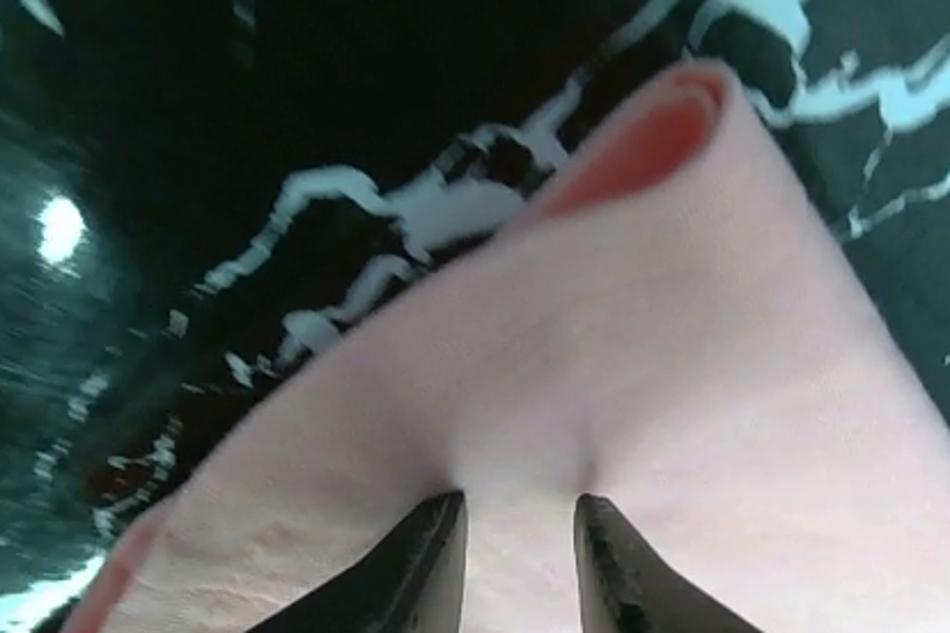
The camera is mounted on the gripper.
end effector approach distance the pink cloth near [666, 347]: 1 centimeter
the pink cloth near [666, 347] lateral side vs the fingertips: right
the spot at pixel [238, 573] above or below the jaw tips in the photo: below
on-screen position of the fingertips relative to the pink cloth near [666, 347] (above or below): below
